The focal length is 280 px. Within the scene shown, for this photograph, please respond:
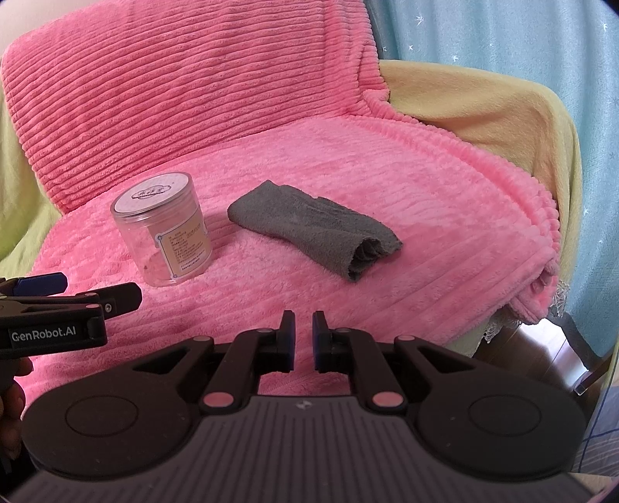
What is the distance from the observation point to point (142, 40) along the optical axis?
0.350 m

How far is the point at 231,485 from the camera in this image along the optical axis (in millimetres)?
34

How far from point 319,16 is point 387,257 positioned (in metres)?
0.564

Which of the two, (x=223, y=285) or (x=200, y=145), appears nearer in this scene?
(x=223, y=285)

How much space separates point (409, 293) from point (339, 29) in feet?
1.901

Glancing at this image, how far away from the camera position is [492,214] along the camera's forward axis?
0.757ft

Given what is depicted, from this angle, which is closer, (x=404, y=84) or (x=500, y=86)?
(x=500, y=86)

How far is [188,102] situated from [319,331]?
52.7cm

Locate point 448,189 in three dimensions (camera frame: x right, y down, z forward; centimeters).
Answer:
(14.7, -6.6, 27.5)

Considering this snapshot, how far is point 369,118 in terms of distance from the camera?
0.529m

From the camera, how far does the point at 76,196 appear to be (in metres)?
0.418

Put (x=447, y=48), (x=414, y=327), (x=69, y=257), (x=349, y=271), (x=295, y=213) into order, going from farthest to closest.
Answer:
(x=447, y=48)
(x=69, y=257)
(x=295, y=213)
(x=349, y=271)
(x=414, y=327)

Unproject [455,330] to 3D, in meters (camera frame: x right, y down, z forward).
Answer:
(0.089, 0.048, 0.155)

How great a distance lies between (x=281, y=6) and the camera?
0.424m

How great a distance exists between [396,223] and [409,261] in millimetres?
52

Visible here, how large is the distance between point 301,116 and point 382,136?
0.660ft

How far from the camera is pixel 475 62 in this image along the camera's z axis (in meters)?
0.412

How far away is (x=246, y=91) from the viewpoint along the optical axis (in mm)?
500

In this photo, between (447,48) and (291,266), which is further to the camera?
(447,48)

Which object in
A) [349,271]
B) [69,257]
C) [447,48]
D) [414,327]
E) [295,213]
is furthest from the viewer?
[447,48]

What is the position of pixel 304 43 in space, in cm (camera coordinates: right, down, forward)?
(-0.7, -43.3, 48.6)

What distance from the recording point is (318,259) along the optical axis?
205mm

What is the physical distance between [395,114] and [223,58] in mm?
353
